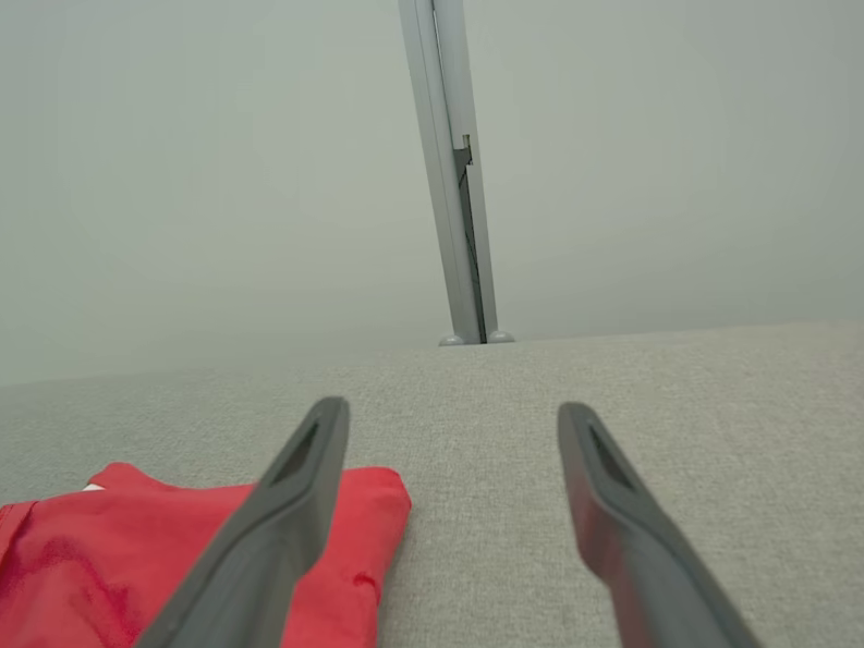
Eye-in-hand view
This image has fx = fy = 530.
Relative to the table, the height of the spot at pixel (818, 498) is 0.0 centimetres.
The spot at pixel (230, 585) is 13.8 centimetres above the table.
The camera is 18.8 centimetres above the table.
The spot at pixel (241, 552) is 13.8 centimetres above the table.
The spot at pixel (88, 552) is 3.6 centimetres above the table.
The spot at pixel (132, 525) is 3.7 centimetres above the table.
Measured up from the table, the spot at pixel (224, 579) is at 13.9 centimetres.
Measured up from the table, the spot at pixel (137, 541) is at 3.5 centimetres.
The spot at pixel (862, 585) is 0.0 centimetres above the table.
